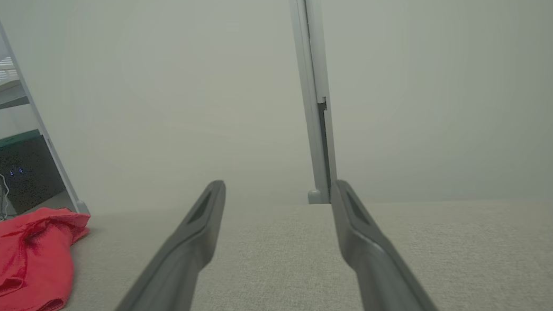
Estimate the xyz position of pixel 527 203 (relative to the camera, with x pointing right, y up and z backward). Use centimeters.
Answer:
(35.0, -6.7, -35.5)

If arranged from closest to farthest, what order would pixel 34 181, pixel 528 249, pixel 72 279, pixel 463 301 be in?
pixel 463 301 < pixel 528 249 < pixel 72 279 < pixel 34 181

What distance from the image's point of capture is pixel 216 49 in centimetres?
70.1

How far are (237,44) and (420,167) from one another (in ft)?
1.860

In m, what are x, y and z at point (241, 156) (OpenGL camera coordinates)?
(-0.106, -0.004, -0.794)

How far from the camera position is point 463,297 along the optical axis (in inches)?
8.70

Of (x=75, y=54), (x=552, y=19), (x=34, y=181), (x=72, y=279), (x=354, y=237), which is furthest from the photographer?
(x=34, y=181)

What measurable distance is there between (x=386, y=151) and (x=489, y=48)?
301 mm

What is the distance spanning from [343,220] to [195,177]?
0.833 metres

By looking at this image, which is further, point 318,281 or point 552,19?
point 552,19

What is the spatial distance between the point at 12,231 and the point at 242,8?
2.072 feet

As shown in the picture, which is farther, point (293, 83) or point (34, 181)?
point (34, 181)

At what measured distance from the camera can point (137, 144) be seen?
34.50 inches

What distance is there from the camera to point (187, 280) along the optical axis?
6.8 cm

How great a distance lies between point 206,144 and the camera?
80.8 centimetres

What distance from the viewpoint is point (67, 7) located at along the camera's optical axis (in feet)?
2.497

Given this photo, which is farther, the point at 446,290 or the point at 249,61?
the point at 249,61

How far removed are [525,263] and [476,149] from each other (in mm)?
459

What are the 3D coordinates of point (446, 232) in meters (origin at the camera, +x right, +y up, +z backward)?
(0.207, -0.094, -0.315)

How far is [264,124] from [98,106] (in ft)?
1.878

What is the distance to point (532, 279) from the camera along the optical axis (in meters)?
0.228

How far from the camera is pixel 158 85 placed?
0.778 m

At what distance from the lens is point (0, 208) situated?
1.741m
